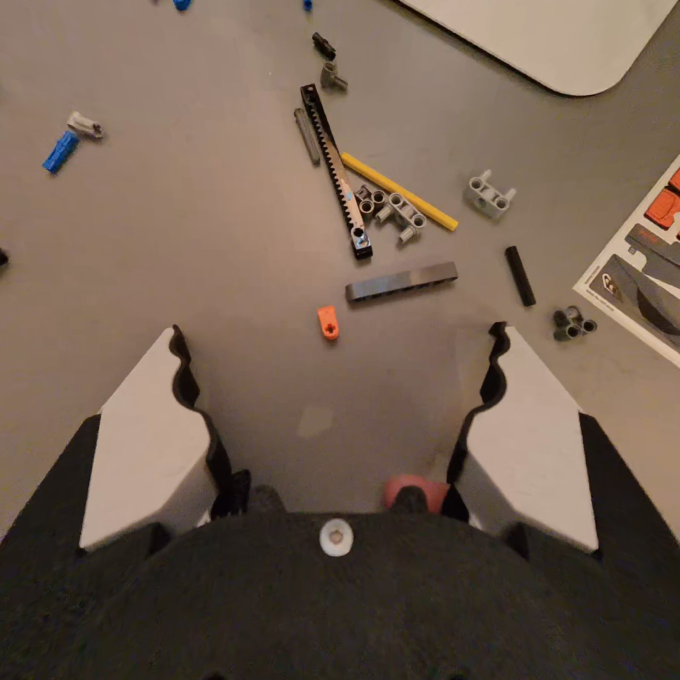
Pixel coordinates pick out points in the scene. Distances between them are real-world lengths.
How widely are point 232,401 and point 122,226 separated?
11.1cm

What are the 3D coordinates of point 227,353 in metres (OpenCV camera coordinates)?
(-0.055, 0.007, 0.140)

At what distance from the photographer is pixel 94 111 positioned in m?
0.162

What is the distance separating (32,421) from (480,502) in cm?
19.1

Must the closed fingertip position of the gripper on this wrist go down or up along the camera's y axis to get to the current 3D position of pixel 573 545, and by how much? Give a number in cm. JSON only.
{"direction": "down", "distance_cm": 5.3}

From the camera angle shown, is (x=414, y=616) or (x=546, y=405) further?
(x=546, y=405)

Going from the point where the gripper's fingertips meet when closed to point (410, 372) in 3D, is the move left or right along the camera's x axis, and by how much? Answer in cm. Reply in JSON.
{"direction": "right", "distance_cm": 3.4}

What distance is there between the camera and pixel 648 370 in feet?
0.448

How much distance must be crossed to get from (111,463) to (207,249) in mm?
114

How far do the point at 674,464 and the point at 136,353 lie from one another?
0.844 feet

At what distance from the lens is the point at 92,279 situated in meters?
0.146

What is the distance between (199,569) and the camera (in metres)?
0.045

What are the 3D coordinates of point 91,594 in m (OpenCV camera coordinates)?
(-0.040, 0.041, 0.046)

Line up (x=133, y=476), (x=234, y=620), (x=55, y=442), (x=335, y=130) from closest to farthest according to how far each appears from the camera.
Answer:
(x=234, y=620) → (x=133, y=476) → (x=55, y=442) → (x=335, y=130)

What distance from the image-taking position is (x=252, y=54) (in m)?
0.167

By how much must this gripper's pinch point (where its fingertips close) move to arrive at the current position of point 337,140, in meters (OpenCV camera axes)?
(-0.002, -0.096, 0.006)

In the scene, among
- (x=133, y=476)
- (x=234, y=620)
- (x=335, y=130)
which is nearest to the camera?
(x=234, y=620)

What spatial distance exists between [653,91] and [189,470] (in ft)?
0.937

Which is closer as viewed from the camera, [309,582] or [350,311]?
[309,582]

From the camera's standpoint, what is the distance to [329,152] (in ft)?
0.486

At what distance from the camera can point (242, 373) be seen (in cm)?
13.9

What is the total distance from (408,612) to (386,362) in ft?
0.337

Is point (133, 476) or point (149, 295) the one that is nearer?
point (133, 476)

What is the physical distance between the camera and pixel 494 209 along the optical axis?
0.473 feet

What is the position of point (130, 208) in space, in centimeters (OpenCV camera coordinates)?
(-11.2, -7.0, 15.3)

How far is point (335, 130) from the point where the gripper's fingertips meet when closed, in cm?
10.2

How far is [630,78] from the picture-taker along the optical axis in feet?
0.530
